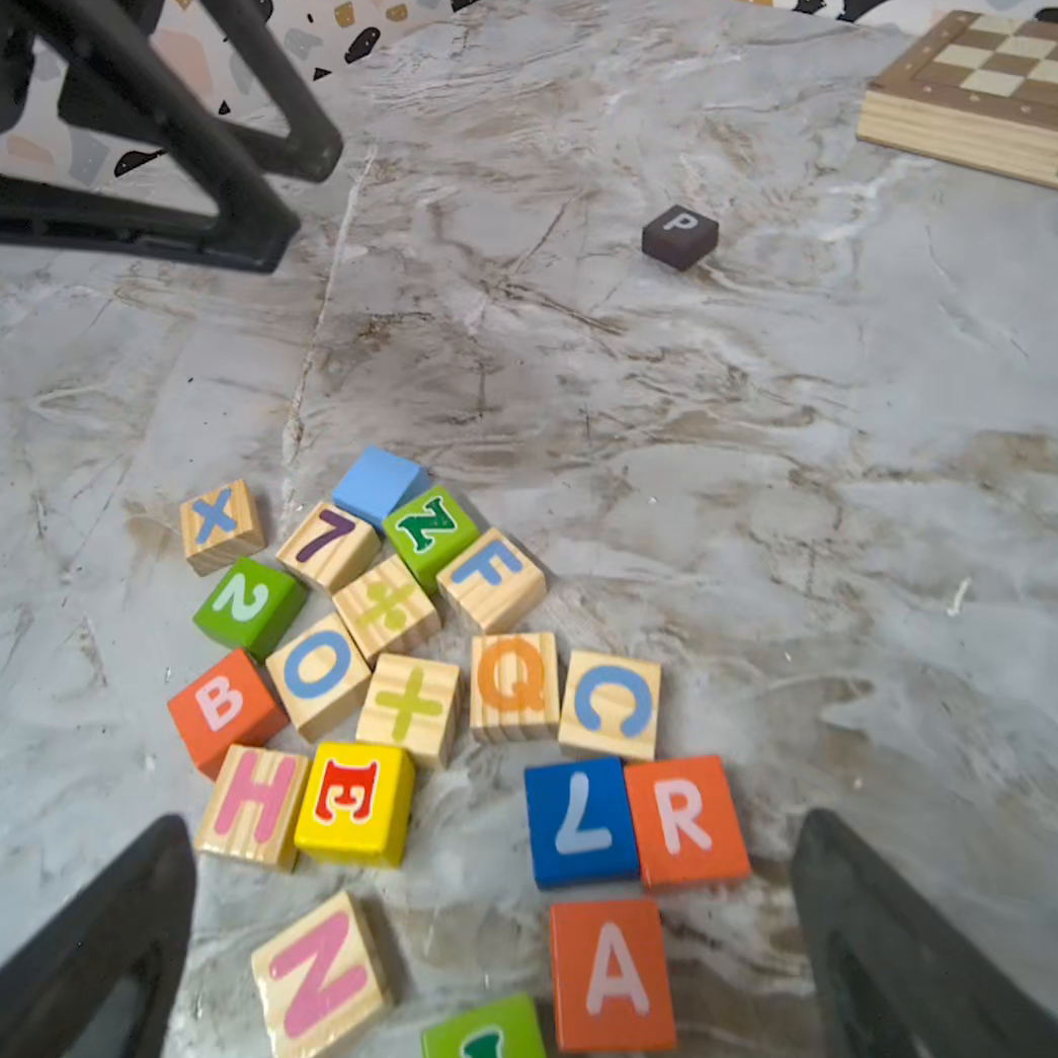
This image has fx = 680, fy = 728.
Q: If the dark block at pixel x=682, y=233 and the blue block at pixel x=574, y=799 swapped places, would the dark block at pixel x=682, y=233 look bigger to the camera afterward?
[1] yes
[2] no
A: 1
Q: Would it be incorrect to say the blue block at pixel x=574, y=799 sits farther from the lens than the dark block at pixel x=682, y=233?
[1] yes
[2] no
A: 1
